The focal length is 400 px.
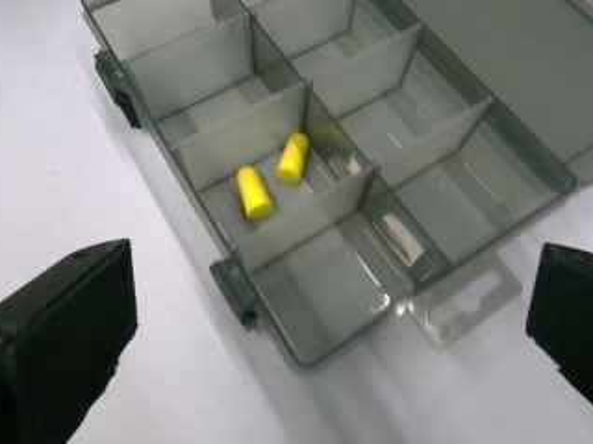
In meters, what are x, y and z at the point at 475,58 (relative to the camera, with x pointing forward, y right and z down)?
(0.227, 0.101, -0.093)

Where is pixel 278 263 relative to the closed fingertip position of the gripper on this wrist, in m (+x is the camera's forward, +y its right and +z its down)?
(0.071, -0.015, 0.013)

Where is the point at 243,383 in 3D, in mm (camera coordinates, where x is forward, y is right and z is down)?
(166, -22, 67)

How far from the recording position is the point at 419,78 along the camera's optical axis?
0.220 m

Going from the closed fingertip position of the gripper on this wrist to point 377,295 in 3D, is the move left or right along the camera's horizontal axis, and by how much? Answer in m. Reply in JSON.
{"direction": "right", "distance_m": 0.029}

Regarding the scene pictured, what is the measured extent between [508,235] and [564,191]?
33 mm

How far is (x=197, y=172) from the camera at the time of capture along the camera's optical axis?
0.179 meters

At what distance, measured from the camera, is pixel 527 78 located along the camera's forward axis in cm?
22.3

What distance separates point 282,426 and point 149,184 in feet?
0.416

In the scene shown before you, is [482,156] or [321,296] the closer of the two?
[321,296]

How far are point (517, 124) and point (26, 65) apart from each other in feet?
0.835

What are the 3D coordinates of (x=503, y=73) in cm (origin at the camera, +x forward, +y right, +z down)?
(22.4, 11.5, -8.3)

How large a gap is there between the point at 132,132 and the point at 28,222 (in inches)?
2.62

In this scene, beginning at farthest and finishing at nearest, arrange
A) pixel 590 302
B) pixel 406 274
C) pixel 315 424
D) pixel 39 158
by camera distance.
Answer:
pixel 39 158, pixel 406 274, pixel 315 424, pixel 590 302

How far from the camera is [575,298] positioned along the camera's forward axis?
0.252 feet

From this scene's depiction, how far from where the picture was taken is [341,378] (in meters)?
0.168

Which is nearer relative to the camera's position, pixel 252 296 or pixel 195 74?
pixel 252 296

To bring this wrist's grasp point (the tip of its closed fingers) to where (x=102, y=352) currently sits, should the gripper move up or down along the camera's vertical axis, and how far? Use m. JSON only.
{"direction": "down", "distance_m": 0.018}

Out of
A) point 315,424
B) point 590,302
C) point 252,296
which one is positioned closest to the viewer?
point 590,302

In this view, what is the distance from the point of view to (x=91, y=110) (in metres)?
0.213

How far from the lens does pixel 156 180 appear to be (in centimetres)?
19.9

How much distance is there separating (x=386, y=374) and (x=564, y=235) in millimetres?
110

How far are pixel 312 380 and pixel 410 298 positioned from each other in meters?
0.058

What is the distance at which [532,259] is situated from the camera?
0.620 feet

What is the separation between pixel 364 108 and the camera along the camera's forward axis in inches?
8.49

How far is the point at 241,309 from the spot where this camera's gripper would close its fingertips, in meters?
0.049
